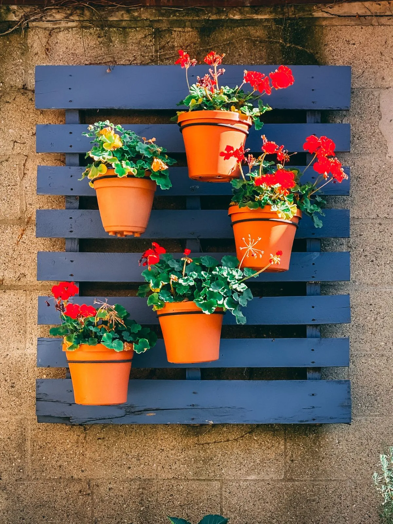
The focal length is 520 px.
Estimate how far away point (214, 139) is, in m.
2.111
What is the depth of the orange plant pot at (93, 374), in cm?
211.3
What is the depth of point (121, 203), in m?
2.158
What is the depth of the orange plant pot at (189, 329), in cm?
207.4
